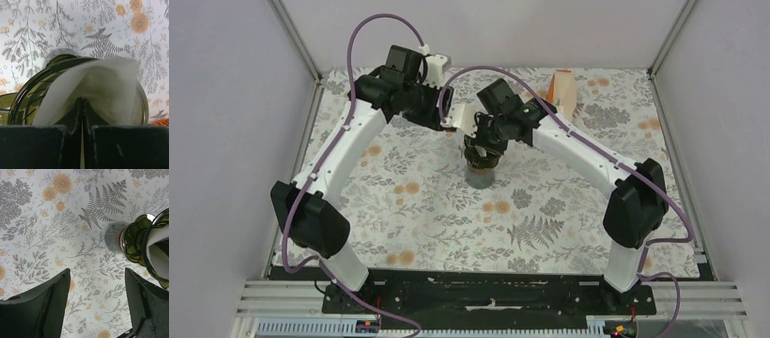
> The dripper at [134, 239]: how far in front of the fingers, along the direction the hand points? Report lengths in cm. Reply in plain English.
The dripper at [134, 239]: 8.6 centimetres.
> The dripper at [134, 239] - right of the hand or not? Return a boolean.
true
